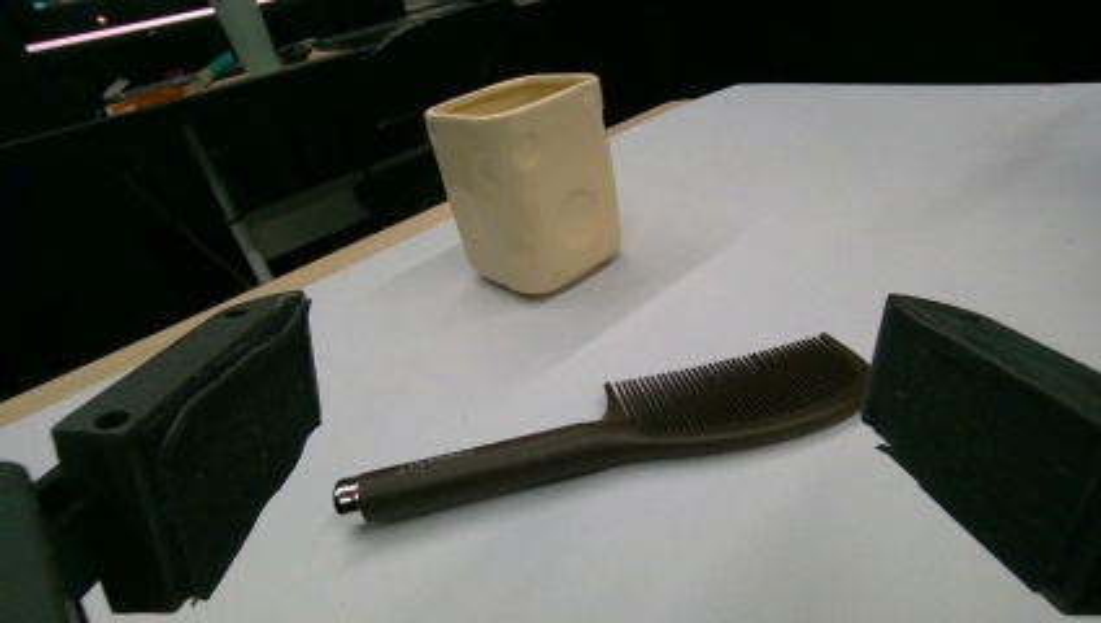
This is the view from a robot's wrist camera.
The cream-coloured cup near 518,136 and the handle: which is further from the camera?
the cream-coloured cup

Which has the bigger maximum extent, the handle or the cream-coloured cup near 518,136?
the cream-coloured cup

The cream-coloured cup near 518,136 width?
~9.7cm

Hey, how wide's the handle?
~1.8cm

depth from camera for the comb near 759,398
~22.4cm

